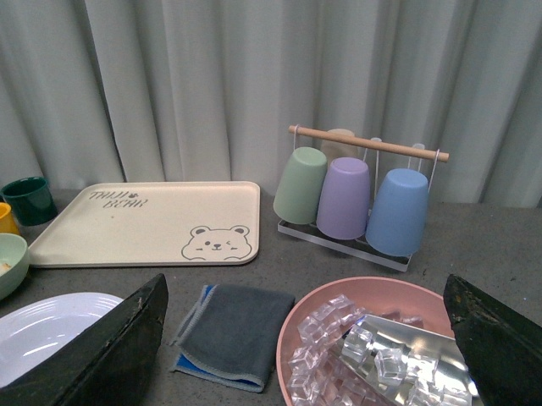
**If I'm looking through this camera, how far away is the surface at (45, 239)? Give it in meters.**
0.591 meters.

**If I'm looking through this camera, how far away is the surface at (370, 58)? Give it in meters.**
0.581 meters.

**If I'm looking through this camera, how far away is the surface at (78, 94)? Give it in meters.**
0.633 meters.

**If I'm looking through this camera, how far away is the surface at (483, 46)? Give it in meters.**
0.593 meters.

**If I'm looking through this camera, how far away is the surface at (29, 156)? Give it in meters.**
0.716 meters.

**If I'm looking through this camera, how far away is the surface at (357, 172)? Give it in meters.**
0.460 meters.

